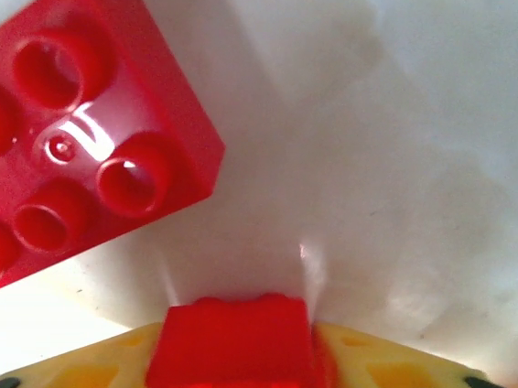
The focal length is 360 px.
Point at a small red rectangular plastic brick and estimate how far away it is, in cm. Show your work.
Location: (82, 138)
Opposite edges: (5, 22), (101, 241)
Size in the image = √((101 - 5)² + (241 - 22)²) = 239 px
Real size ≈ 3.2 cm
Distance = focal length · real size / size in the image = 360 · 3.2 / 239 = 4.8 cm
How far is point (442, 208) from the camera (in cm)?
7.2
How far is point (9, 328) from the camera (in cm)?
10.0
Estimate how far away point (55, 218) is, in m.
0.055
